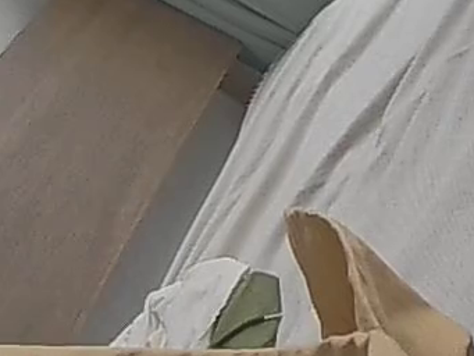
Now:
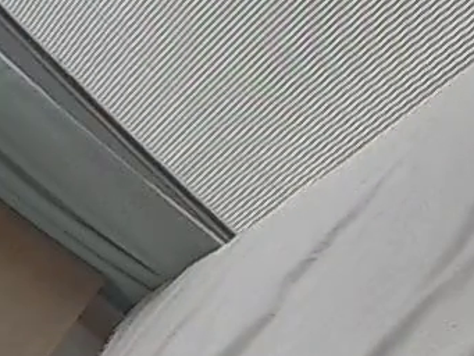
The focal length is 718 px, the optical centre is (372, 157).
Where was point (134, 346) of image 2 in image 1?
[278, 84]
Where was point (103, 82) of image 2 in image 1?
out of view
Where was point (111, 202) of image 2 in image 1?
out of view
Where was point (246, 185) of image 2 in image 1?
out of view
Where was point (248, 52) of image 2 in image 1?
out of view
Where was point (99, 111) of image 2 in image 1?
out of view
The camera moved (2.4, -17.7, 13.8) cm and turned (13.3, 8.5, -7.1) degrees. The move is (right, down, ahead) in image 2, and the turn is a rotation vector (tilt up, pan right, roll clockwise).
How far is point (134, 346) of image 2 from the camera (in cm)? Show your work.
Match in image 1: (278, 84)
Lens distortion: too large to triangulate
Estimated depth ~ 116.7 cm
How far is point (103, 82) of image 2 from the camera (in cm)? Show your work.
Match in image 1: out of view, so can't triangulate
Estimated depth ~ 132.8 cm
